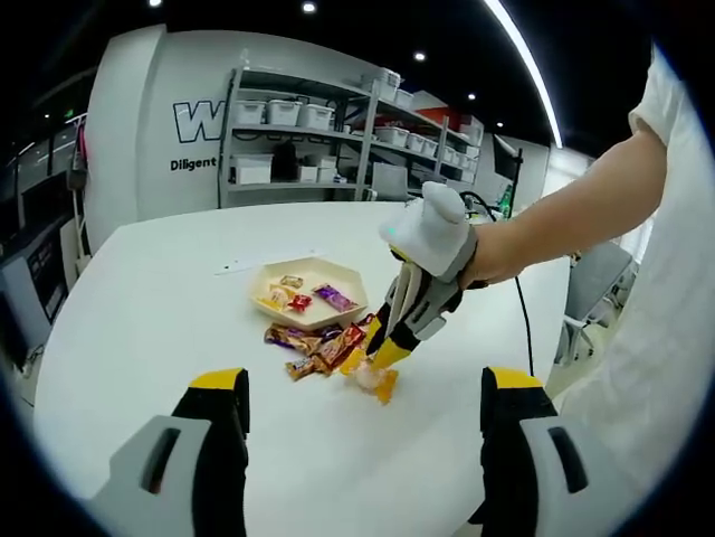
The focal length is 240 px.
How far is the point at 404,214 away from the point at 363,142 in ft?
8.667

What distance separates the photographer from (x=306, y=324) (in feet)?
1.024

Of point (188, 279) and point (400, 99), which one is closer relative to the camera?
point (188, 279)

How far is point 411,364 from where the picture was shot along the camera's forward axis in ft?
1.039

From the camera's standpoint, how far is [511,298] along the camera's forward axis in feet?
1.789

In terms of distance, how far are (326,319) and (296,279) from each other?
155 mm

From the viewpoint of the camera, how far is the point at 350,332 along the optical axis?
1.059 ft

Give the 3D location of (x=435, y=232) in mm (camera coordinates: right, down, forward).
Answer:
(61, -30, 190)

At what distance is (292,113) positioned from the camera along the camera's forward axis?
1.801 metres

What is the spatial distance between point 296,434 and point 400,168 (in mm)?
3093

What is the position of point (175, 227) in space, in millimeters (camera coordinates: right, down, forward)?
(-672, -145, 647)

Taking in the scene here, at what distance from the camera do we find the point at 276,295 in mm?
372

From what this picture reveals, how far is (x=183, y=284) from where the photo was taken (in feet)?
1.250

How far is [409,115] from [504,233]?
3372mm

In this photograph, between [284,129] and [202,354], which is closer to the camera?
[202,354]

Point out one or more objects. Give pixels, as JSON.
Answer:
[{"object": "cream hexagonal tray", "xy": [307, 292]}, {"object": "round white table", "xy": [145, 324]}]

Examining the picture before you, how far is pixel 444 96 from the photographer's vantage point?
3.474 metres

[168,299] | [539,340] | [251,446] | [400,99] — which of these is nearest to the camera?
[251,446]
